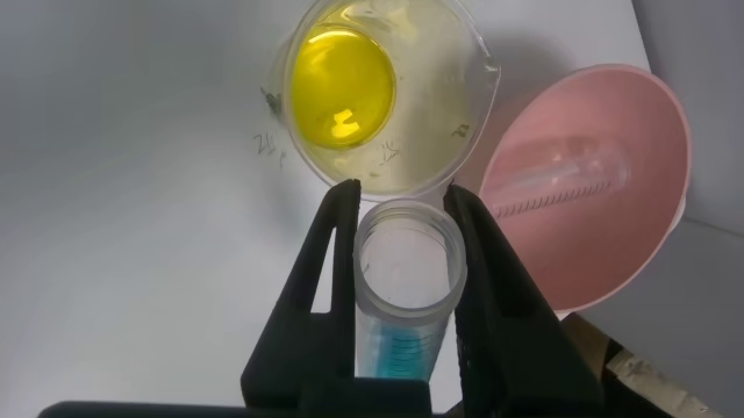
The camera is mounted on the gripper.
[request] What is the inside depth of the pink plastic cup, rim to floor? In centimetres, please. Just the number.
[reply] 6
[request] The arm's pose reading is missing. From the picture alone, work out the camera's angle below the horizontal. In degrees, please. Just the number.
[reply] 66
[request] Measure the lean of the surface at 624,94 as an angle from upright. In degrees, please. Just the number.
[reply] 23
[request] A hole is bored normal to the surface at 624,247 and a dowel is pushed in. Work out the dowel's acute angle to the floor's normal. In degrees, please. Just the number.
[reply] 65
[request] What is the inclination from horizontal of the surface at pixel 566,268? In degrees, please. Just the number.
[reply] 71
